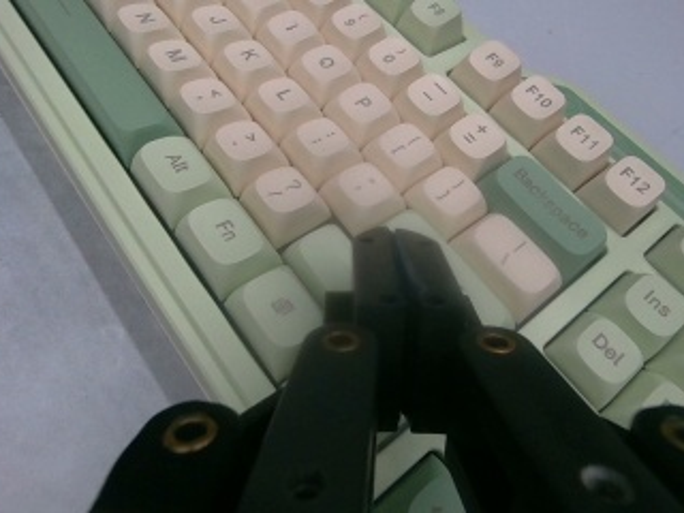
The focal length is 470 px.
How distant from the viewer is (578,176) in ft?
0.441

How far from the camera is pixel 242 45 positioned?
142mm

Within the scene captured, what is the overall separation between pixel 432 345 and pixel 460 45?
0.126 metres

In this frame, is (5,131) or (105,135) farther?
(5,131)

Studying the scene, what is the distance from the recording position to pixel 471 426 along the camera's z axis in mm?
67

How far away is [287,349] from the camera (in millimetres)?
99

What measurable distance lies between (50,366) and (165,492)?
84mm

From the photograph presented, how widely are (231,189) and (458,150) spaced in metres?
0.064

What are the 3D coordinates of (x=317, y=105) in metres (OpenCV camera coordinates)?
(-0.007, -0.045, 0.139)

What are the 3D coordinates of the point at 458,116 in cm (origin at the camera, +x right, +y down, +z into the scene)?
(3.5, -4.2, 14.0)

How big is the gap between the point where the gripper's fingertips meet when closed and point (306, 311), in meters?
0.021

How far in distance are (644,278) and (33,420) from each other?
15.4 cm

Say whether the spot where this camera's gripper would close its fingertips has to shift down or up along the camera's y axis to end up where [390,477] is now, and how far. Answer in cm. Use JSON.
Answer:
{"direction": "down", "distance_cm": 3.9}

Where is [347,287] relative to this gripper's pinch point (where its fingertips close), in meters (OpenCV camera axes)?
(-0.010, 0.000, -0.016)

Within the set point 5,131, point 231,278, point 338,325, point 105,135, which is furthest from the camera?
point 5,131

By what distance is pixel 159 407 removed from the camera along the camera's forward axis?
116 millimetres

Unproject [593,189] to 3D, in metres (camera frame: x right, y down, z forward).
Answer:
(0.073, -0.020, 0.133)

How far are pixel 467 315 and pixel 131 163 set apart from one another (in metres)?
0.094

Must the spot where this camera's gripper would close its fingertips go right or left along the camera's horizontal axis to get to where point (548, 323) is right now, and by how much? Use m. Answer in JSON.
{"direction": "right", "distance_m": 0.041}

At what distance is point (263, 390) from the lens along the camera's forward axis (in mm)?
101

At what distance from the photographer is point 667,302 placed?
11.4 centimetres

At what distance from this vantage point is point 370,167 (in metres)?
0.126

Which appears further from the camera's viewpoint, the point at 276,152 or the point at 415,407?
the point at 276,152

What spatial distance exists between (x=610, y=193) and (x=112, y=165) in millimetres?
137

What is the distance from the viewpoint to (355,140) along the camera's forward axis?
13.5 cm

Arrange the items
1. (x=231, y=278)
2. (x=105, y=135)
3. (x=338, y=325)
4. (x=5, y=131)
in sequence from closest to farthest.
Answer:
(x=338, y=325) → (x=231, y=278) → (x=105, y=135) → (x=5, y=131)

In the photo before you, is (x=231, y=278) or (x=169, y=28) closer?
(x=231, y=278)
